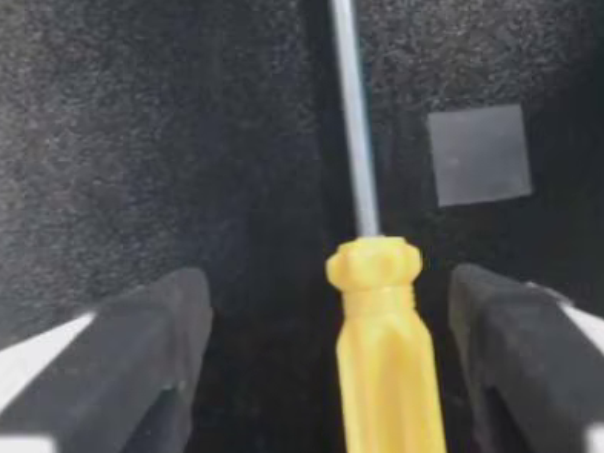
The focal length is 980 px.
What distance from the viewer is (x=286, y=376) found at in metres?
0.184

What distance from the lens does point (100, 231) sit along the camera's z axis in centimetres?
18.5

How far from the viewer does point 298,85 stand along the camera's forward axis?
18.9 centimetres

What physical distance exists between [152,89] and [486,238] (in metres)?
0.070

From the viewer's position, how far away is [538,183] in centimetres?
18.9

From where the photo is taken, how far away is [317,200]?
0.187 meters

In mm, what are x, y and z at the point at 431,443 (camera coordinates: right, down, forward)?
(19, 32, 141)

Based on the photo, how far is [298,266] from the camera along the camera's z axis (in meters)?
0.186

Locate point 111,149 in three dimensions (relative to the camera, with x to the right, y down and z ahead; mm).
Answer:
(-36, -14, 187)

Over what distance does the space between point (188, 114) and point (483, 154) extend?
0.057 metres

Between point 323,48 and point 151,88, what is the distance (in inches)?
1.32

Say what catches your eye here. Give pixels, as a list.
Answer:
- handle (392,438)

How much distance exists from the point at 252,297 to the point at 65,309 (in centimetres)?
3.5

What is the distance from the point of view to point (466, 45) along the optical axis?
7.53 inches

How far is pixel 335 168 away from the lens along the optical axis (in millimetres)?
188
